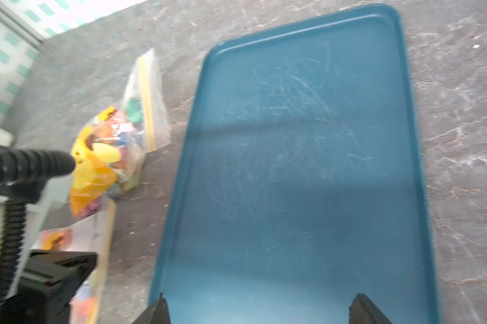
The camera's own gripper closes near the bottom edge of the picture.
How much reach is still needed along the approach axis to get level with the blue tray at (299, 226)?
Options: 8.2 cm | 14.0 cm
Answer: 14.0 cm
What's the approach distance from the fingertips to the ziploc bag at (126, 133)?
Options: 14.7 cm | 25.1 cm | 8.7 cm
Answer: 25.1 cm
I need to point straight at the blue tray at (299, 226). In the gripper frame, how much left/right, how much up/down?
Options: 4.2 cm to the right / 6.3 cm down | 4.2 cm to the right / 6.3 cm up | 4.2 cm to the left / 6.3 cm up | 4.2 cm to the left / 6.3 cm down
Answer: 4.2 cm to the right / 6.3 cm down
